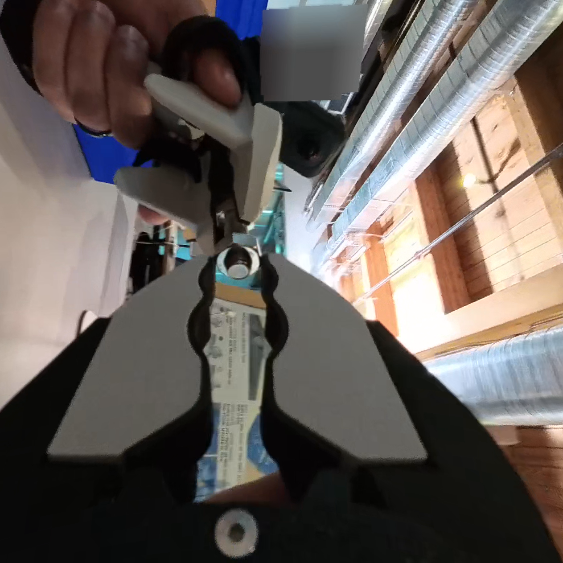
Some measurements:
**Along the optical axis, what's the offset from the spot at pixel (274, 396) to the nut at pixel (238, 259)? Tell me briefly.**
Depth difference is 2.4 in.

**Need the farther of the spot at pixel (560, 217) and the spot at pixel (303, 420) from the camera. Tell me briefly.**
That would be the spot at pixel (560, 217).

**How far away from the viewer does the spot at pixel (474, 472) sit? Tell me briefly.**
Estimated at 2.5 in.

**Give the depth of the spot at pixel (89, 143) relative to the camera. Tell me briefly.**
Around 15.2 in.

